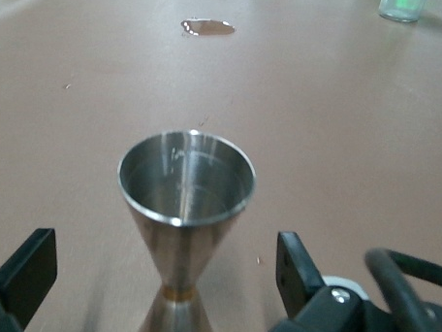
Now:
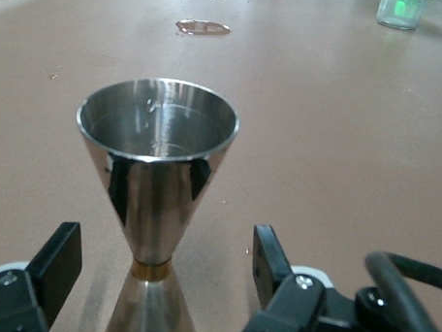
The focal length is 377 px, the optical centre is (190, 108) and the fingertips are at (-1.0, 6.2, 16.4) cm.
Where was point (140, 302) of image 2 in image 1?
[167, 320]
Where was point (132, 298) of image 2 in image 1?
[159, 316]
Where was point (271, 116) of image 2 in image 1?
[277, 123]
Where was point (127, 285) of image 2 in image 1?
[155, 304]
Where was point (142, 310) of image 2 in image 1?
[169, 327]
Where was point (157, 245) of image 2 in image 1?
[185, 277]
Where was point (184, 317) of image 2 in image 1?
[205, 326]
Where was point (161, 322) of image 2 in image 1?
out of view
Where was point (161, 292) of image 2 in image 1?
[187, 312]
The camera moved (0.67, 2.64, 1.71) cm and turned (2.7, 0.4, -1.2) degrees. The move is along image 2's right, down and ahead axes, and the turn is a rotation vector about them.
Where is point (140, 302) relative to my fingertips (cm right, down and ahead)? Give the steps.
Same point in image 1: (167, 320)
Lens distortion: small
Corrected for the turn = (167, 320) rotated by (-2.7, -0.4, 1.2) degrees = (159, 344)
Disparity in y = 344 - 302 = 42 px
Pixels from centre = 344 - 108 = 236 px
Depth = (focal length * move down - pixels from centre * move ahead) / disparity = (377 * 2.64 - 236 * 1.71) / 42 = (995.28 - 403.56) / 42 = 591.72 / 42 = 14.1 cm
Right of the camera = (x - centre x) * depth / focal length = (140 - 190) * 14.1 / 377 = -1.9 cm
Down from the camera = (y - centre y) * depth / focal length = (302 - 108) * 14.1 / 377 = 7.3 cm
Offset = (right, down, depth) - fingertips = (-1.9, 7.3, 14.1) - (-1.0, 6.2, 16.4) = (-0.9, 1.1, -2.3) cm
Between the fingers? yes
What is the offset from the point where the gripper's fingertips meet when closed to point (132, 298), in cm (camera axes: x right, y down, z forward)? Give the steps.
Same point in image 1: (159, 316)
Lens distortion: small
Corrected for the turn = (159, 316) rotated by (-2.7, -0.4, 1.2) degrees = (151, 339)
Disparity in y = 339 - 298 = 41 px
Pixels from centre = 339 - 108 = 231 px
Depth = (focal length * move down - pixels from centre * move ahead) / disparity = (377 * 2.64 - 231 * 1.71) / 41 = (995.28 - 395.01) / 41 = 600.27 / 41 = 14.6 cm
Right of the camera = (x - centre x) * depth / focal length = (132 - 190) * 14.6 / 377 = -2.2 cm
Down from the camera = (y - centre y) * depth / focal length = (298 - 108) * 14.6 / 377 = 7.4 cm
Offset = (right, down, depth) - fingertips = (-2.2, 7.4, 14.6) - (-1.0, 6.2, 16.4) = (-1.2, 1.2, -1.8) cm
Between the fingers? maybe
